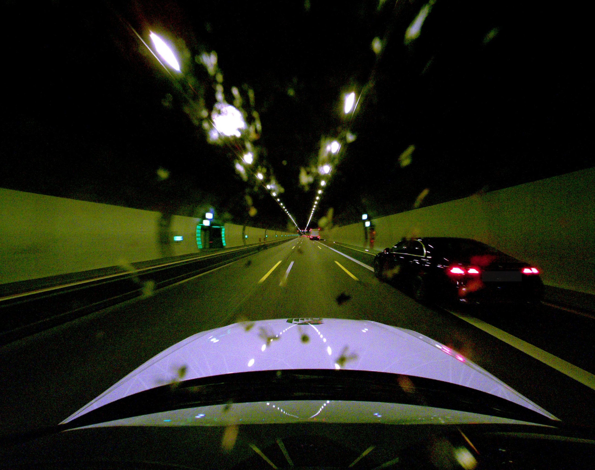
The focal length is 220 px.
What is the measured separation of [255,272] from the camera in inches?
371

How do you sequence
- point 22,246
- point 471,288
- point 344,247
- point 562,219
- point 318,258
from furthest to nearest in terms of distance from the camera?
point 344,247, point 318,258, point 22,246, point 562,219, point 471,288

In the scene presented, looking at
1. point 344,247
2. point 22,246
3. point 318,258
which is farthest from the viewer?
point 344,247

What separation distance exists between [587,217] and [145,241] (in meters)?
18.6

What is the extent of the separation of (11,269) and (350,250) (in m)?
19.9

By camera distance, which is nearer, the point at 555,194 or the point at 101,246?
the point at 555,194

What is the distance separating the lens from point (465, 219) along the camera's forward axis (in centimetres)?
965

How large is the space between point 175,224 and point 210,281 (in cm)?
1136

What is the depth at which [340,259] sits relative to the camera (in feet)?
44.9

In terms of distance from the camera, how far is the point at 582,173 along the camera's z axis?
5.41 m

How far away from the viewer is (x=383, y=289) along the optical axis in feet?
20.3

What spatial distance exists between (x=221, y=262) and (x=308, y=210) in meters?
45.7

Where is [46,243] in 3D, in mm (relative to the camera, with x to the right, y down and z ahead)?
(-9708, 353, 8466)

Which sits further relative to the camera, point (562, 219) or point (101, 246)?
point (101, 246)

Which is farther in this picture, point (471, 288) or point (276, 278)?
point (276, 278)

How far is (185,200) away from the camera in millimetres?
16772

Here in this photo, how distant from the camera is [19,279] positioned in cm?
747

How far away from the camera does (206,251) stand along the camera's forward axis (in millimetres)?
21544

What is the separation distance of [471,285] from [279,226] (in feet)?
248

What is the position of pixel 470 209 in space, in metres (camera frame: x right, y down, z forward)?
(7.04, -0.98, 9.25)

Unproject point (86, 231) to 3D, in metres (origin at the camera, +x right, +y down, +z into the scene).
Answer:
(-9.70, -0.10, 10.03)

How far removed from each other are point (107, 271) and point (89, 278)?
133 centimetres

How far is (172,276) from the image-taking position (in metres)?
7.43
